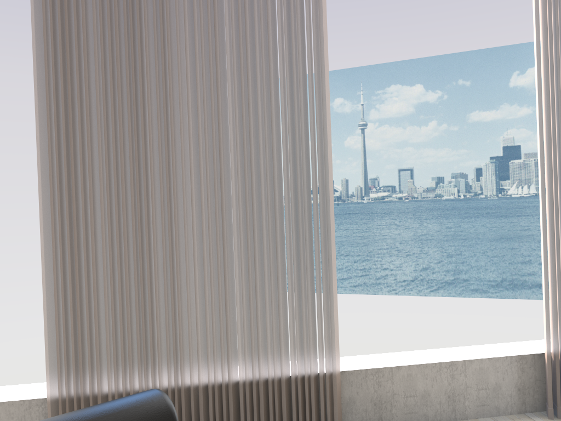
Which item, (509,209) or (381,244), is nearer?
(509,209)

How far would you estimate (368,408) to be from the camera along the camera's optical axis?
205 centimetres

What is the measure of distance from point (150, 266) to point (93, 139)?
523 mm

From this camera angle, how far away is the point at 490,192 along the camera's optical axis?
28.6 m

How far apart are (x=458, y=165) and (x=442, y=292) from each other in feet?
25.4

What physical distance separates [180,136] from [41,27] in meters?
0.65

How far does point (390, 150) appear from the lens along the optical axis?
30655mm

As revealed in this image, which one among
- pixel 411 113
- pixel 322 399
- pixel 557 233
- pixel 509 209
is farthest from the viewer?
pixel 411 113

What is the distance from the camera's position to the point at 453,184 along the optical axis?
29.3m

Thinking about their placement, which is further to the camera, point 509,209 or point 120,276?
point 509,209

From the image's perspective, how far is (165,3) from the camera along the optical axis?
188 centimetres

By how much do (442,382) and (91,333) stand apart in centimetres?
147

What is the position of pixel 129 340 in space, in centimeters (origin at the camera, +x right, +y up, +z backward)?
(-57, -49, -183)

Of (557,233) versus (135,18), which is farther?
(557,233)

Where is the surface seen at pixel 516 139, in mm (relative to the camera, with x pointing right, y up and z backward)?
(13624, 4089, -28000)

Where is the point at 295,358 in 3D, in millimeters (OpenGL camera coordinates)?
(61, -595, -1958)

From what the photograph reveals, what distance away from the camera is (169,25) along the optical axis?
1.85 m

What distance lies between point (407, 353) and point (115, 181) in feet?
4.87

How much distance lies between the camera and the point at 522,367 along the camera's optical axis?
2.16 meters

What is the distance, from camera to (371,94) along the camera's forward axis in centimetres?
3100

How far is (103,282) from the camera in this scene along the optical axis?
1.82m

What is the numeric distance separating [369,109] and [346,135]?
217cm

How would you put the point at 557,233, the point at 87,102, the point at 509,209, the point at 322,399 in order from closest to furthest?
the point at 87,102, the point at 322,399, the point at 557,233, the point at 509,209
